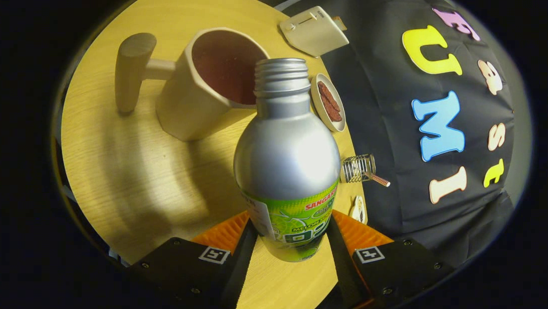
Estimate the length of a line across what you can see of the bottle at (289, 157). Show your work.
Real span ≈ 5.9 cm
Edges: (235, 178), (335, 140)
Span in the image = sqrt((335 - 235)^2 + (178 - 140)^2) = 107 px
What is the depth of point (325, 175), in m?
0.081
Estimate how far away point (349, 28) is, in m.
0.593
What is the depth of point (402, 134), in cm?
62.8
